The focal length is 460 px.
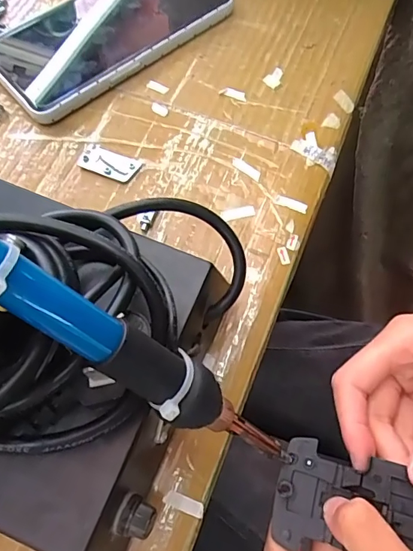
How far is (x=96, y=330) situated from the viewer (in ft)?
0.447

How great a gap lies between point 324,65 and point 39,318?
0.270m

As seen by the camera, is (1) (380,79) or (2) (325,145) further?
(1) (380,79)

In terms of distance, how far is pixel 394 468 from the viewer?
0.693ft

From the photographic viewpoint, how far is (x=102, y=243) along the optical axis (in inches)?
6.43

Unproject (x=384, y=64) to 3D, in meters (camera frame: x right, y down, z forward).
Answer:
(0.170, -0.202, 0.431)

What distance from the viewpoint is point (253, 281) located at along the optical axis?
0.250 meters

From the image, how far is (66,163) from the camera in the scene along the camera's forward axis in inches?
10.86

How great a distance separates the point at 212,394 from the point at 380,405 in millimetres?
108

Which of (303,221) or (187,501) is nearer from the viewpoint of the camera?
(187,501)

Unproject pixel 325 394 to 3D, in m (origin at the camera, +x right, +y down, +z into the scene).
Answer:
(0.108, 0.108, 0.420)

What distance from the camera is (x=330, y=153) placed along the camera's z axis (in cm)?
28.1

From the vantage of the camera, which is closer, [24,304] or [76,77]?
[24,304]

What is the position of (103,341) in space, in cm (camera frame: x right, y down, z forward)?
(-3.1, 2.0, 13.8)

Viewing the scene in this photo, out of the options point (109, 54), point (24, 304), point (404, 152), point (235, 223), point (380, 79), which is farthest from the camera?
point (404, 152)

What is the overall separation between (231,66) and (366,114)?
234 mm

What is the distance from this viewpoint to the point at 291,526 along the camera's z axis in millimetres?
208

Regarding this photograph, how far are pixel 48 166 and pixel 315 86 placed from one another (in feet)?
0.590

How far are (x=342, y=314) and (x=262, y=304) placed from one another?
2.221ft

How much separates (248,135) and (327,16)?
123mm

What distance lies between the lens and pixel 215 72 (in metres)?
0.304

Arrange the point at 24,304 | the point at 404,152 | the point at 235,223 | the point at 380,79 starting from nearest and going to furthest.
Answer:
the point at 24,304, the point at 235,223, the point at 380,79, the point at 404,152

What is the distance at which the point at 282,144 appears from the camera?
0.921 feet
